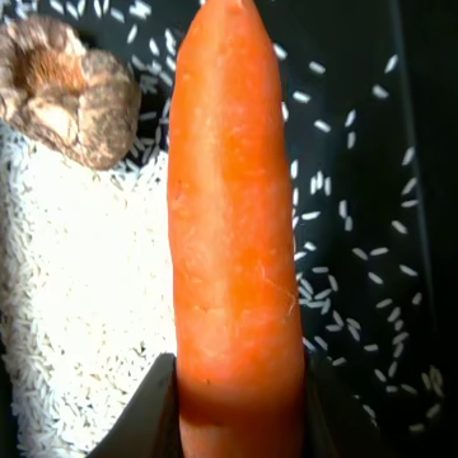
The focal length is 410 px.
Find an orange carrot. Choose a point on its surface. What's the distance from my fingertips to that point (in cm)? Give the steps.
Where the fingertips would meet: pixel (243, 376), depth: about 9.5 cm
Orange carrot: pixel (234, 218), depth: about 7.5 cm
Forward = object depth - fingertip depth = 7.5 - 9.5 = -2.0 cm
Right of the fingertips: about -0.1 cm
Down from the fingertips: about -3.6 cm
Total distance = sqrt(forward^2 + right^2 + down^2) = sqrt((-2.0)^2 + (-0.1)^2 + (-3.6)^2) = 4.1 cm
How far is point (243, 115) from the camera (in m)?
0.076
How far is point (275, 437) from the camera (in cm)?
7.5
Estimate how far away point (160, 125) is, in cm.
14.8
